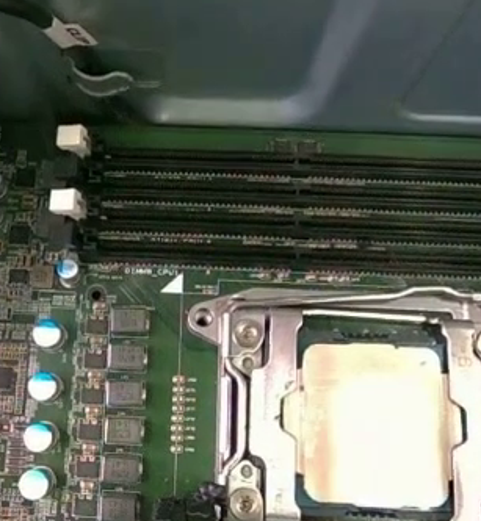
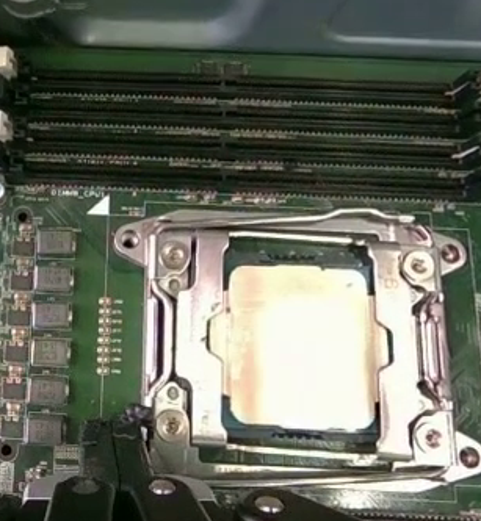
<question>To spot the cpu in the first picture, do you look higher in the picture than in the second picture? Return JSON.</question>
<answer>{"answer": "no"}</answer>
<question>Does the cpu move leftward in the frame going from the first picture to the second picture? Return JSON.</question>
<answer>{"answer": "yes"}</answer>
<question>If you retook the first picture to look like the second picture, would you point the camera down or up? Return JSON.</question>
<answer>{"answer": "down"}</answer>
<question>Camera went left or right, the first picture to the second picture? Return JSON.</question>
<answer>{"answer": "right"}</answer>
